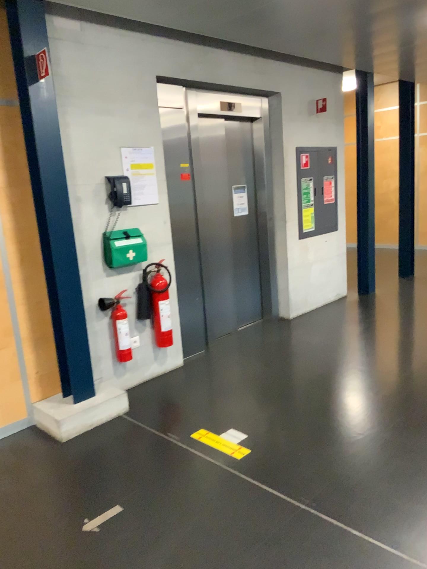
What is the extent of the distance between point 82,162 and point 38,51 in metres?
0.72

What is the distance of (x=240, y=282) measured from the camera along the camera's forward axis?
4949 millimetres

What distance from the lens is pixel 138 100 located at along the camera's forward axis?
3490mm

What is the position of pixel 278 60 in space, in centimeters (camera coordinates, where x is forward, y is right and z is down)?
(450, 62, -207)

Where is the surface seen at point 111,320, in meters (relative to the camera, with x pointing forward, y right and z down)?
(3.40, -0.73, 0.30)

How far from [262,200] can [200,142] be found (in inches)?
41.3

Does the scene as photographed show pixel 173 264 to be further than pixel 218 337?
No

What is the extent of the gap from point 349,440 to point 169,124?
2.68 m

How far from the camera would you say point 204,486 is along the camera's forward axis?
2367mm

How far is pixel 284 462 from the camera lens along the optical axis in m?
2.52

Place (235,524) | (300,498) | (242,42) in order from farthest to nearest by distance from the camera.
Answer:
(242,42)
(300,498)
(235,524)

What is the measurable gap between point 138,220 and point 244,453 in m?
1.85

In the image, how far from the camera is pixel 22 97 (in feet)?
9.12

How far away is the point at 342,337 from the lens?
14.2 feet

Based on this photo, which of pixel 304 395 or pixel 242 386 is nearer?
pixel 304 395

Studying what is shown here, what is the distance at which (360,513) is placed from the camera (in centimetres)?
209

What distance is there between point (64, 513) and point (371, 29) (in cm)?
392

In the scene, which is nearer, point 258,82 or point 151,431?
point 151,431

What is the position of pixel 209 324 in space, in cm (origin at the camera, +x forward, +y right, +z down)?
(457, -3, 45)

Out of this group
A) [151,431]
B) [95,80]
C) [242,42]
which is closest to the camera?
[151,431]

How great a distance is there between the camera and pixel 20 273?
302 centimetres

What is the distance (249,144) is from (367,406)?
114 inches

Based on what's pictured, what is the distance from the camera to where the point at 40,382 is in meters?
3.18
